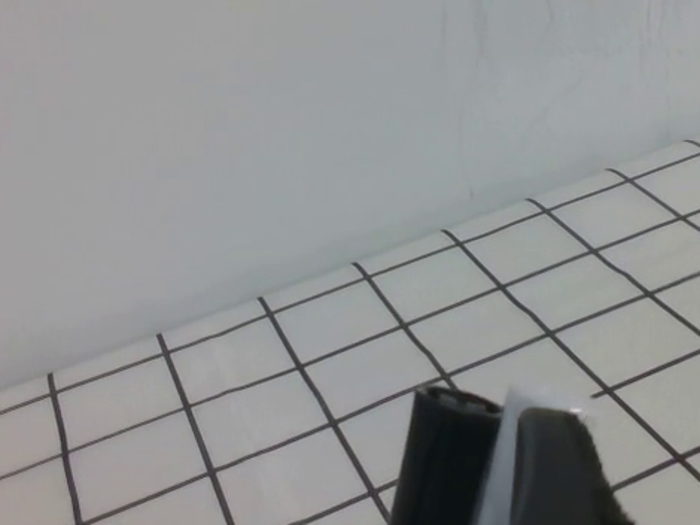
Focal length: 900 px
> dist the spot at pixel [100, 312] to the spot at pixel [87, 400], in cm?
approximately 4.0 centimeters
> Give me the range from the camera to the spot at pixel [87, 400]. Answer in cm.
approximately 39.8 centimeters
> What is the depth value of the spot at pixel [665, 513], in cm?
approximately 29.0 centimeters
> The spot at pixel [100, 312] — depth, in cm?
approximately 41.2 centimeters
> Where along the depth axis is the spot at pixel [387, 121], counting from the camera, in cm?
approximately 41.5 centimeters
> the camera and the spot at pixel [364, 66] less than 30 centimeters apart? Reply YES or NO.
NO
